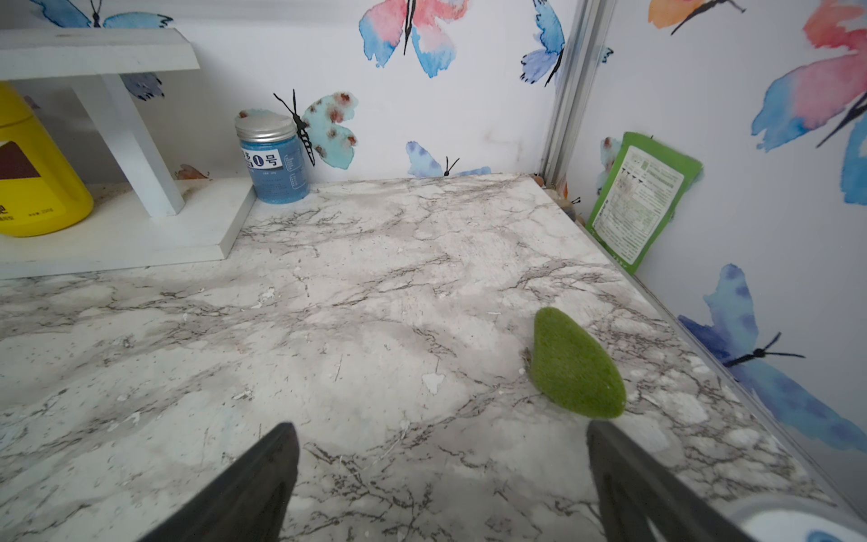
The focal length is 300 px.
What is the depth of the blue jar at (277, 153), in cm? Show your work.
Real size ≈ 6.3 cm
Edges: (247, 163), (301, 146)
Size in pixels = √((301 - 247)² + (163 - 146)²) = 57 px
Distance = focal length · real size / size in pixels = 300 · 6.3 / 57 = 33.2 cm
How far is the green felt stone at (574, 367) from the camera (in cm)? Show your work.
Real size ≈ 4.8 cm
Edges: (549, 397), (597, 342)
Size in pixels = √((597 - 549)² + (397 - 342)²) = 73 px
Distance = focal length · real size / size in pixels = 300 · 4.8 / 73 = 19.7 cm
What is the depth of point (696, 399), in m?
0.213
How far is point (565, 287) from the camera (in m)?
0.294
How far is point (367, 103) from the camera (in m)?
0.403
